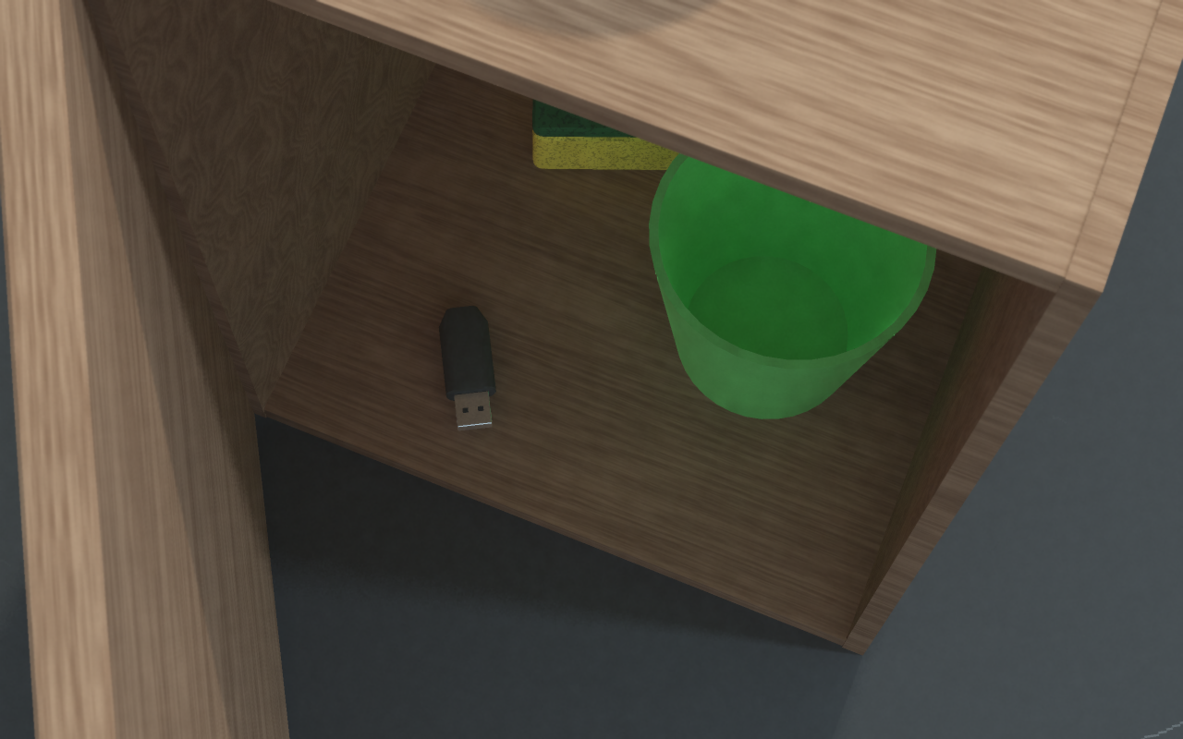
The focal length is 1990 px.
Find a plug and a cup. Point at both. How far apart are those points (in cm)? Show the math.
Plug: at (468, 366), depth ≈ 68.9 cm
Cup: at (774, 288), depth ≈ 70.9 cm
Gap in the image plane ≈ 11.1 cm
Depth gap = 70.9 - 68.9 = 2.0 cm
Distance = √(gap in the image plane² + depth gap²) = √(11.1² + 2.0²) = 11.3 cm
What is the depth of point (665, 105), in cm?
39.7
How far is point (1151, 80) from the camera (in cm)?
40.1
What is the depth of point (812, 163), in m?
0.393
